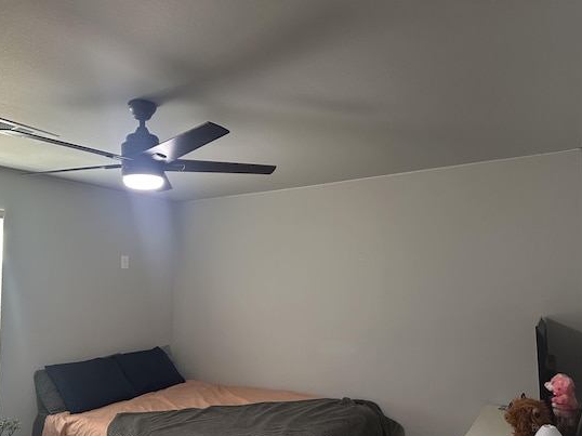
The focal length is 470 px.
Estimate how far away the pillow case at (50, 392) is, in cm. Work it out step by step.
Edge pixels: (42, 369), (53, 414)
Real size ≈ 34.5 cm
Size in pixels = √((53 − 42)² + (414 − 369)²) = 46 px
Depth = focal length × real size ÷ size in pixels = 470 × 34.5 ÷ 46 = 352.5 cm
